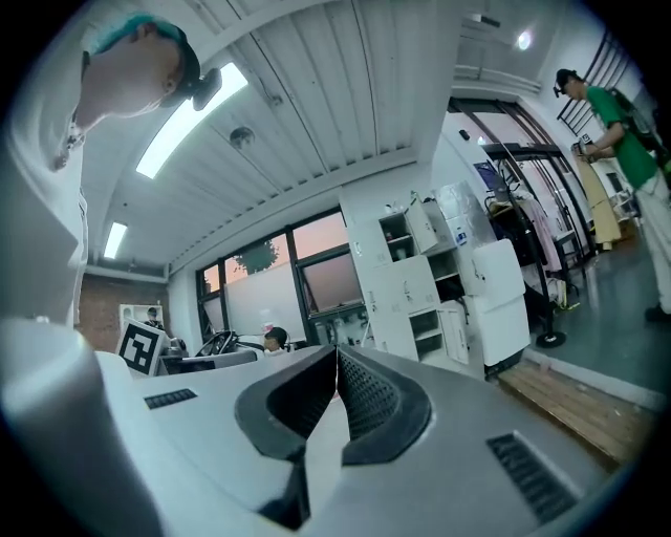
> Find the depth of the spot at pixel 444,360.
1.046 m.
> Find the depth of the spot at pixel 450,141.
1.745 m.
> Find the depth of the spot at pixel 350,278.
2.201 m.
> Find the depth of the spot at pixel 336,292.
2.246 m.
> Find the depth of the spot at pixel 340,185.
2.028 m.
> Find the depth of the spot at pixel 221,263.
2.807 m.
